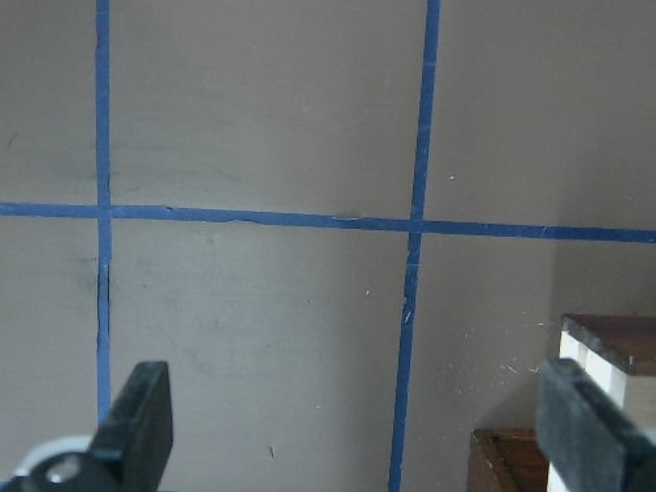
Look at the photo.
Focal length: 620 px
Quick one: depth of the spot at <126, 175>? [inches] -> 18.2
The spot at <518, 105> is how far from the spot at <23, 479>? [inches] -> 17.0
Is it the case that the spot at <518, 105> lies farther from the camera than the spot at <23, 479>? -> Yes
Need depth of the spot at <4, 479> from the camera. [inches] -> 20.1
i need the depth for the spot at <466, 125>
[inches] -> 18.2
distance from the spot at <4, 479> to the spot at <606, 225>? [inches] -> 20.7
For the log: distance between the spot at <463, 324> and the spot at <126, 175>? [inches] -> 11.3
